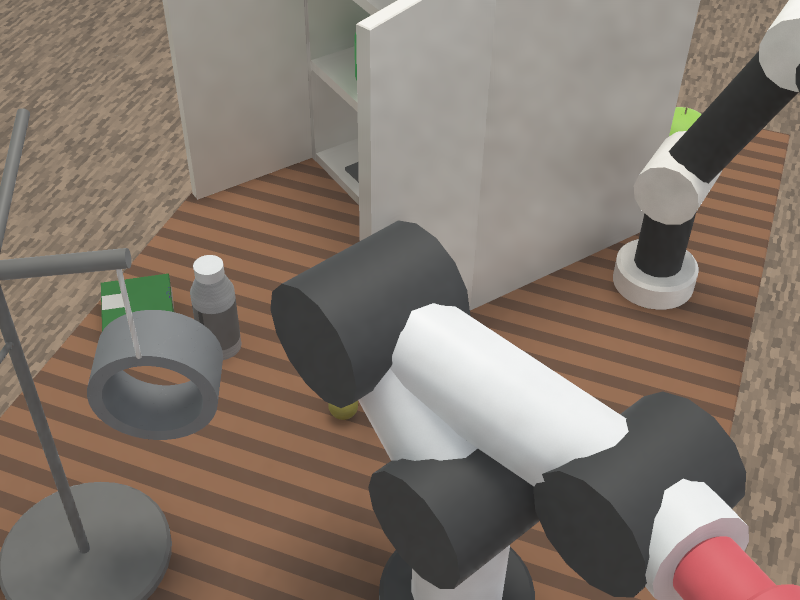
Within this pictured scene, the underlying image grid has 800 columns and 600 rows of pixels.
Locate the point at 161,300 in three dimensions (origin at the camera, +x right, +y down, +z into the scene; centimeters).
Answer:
(-26.0, 0.1, 115.0)

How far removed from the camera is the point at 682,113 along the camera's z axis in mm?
1343

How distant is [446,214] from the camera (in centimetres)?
102.5

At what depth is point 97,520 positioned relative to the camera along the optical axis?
96.5 centimetres

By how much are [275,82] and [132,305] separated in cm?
33.2

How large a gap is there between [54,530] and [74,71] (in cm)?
232.9

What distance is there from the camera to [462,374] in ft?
2.405

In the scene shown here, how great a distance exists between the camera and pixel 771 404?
2.161m

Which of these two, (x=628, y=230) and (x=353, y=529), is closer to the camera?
(x=353, y=529)

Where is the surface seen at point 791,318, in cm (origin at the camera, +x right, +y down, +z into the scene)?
(86.9, 4.1, 234.2)

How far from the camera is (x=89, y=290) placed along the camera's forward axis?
7.795 feet

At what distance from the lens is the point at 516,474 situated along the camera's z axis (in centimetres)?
75.0

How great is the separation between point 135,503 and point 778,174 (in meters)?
0.912

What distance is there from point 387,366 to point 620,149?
1.744 ft

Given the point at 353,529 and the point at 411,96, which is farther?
the point at 353,529

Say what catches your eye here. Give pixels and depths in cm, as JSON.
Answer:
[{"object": "bottle", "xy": [216, 303], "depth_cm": 107.2}]

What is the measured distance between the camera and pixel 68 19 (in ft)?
10.627

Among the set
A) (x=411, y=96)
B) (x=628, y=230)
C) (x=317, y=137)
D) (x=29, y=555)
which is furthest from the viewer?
(x=317, y=137)
